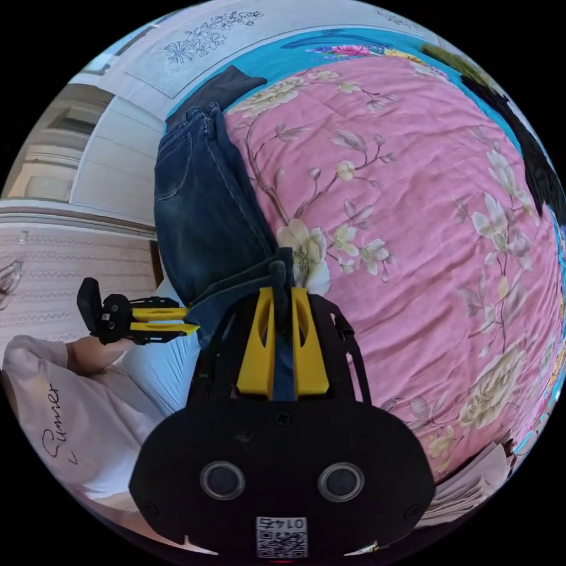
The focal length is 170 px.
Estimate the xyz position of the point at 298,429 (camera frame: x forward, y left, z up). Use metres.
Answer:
(0.042, -0.004, -0.044)

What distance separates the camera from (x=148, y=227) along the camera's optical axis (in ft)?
4.852

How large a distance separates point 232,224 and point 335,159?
0.216m

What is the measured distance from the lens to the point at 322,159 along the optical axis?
0.761 ft

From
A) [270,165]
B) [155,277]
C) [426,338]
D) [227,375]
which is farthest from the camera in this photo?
[155,277]

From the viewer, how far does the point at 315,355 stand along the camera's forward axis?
72 mm

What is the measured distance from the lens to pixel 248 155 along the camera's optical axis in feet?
0.925

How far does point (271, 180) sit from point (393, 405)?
1.525 feet

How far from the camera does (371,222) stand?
21.6 cm

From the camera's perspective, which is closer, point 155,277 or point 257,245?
point 257,245

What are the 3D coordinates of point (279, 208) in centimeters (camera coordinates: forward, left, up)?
(26.2, 1.0, 14.0)

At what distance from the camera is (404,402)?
0.205 m

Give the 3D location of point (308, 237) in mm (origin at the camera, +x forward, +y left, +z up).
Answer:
(249, -36, 83)

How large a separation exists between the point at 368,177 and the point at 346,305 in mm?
210

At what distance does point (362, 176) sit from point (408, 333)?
0.258m

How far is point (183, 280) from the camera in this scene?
344 millimetres

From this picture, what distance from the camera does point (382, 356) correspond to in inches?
8.78

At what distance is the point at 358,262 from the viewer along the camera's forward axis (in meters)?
0.227

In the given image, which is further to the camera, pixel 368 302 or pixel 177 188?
pixel 177 188

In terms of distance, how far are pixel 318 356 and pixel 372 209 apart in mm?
240

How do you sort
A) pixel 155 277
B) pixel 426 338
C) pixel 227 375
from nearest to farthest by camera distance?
1. pixel 227 375
2. pixel 426 338
3. pixel 155 277

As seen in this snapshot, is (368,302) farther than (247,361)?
Yes

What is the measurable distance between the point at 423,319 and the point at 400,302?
0.049 m
